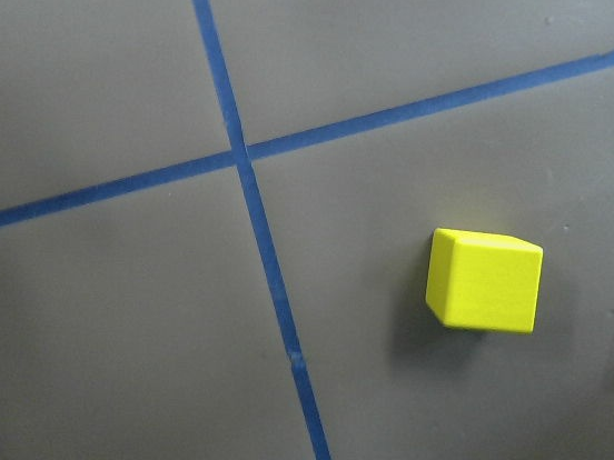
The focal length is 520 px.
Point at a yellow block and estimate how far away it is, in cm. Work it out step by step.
Location: (485, 280)
Edges: (428, 275), (538, 288)
Apparent size = sqrt((538 - 428)^2 + (288 - 275)^2) = 111 px
True size: about 6.4 cm
Depth = focal length * true size / apparent size = 520 * 6.4 / 111 = 30.0 cm
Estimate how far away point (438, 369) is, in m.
0.335
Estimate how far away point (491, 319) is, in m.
0.282
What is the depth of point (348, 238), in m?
0.328
